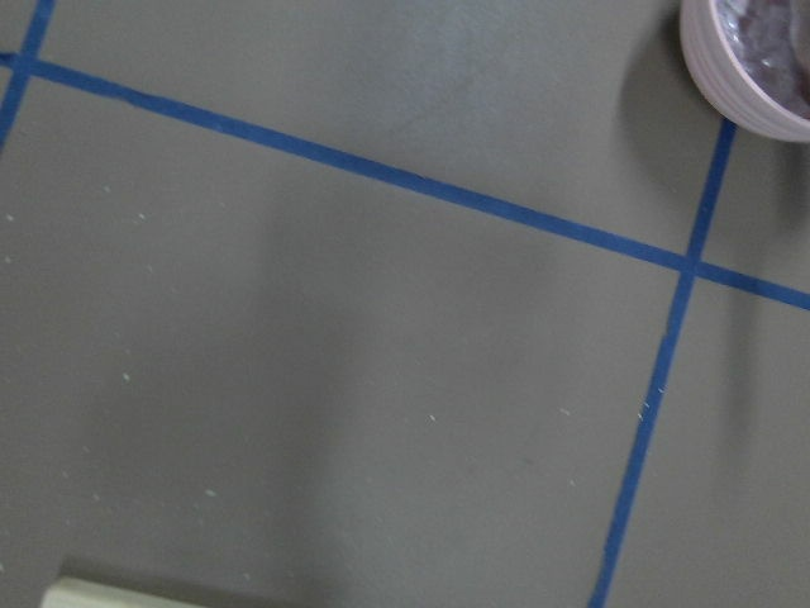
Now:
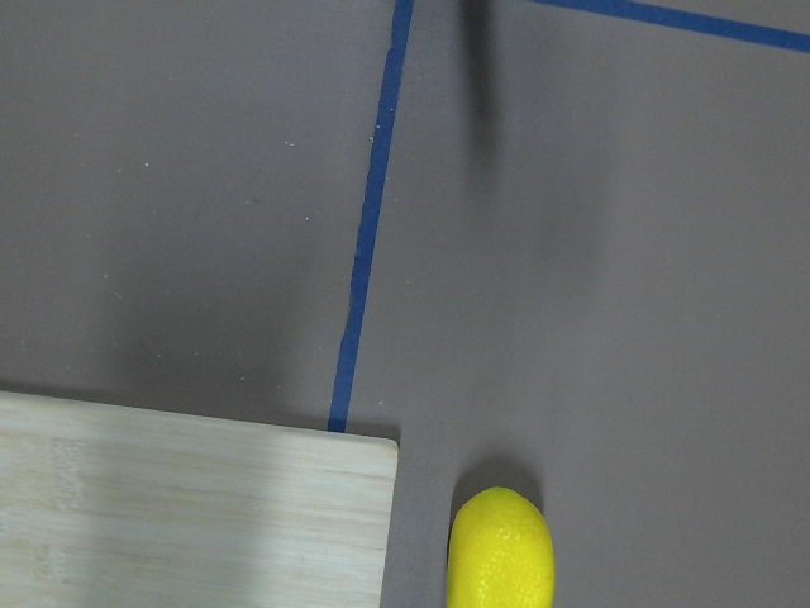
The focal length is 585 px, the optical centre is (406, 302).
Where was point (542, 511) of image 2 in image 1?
out of view
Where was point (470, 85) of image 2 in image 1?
[733, 375]
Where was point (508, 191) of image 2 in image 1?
[755, 478]
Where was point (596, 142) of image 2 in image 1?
out of view
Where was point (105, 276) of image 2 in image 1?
[378, 517]
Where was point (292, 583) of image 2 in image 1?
out of view
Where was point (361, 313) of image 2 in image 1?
[610, 578]
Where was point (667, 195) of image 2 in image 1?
out of view
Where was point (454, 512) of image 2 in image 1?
out of view
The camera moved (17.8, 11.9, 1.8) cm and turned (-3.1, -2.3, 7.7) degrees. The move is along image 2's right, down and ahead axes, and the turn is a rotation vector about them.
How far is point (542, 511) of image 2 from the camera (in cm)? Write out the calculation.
Match in image 1: out of view, so can't triangulate
Depth ≈ 33.1 cm
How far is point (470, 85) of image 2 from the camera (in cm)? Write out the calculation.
Match in image 1: (733, 375)
Lens distortion: small
With the camera's turn undone = (733, 375) rotated by (3.1, 2.3, -7.7) degrees = (768, 298)
Parallax in x = 768 − 470 = 298 px
Pixels from centre = 768 − 406 = 362 px
Depth = (focal length × move right − pixels from centre × move ahead) / parallax = (585 × 17.8 − 362 × 1.8) / 298 = (10413 − 651.6) / 298 = 9761.4 / 298 = 32.8 cm
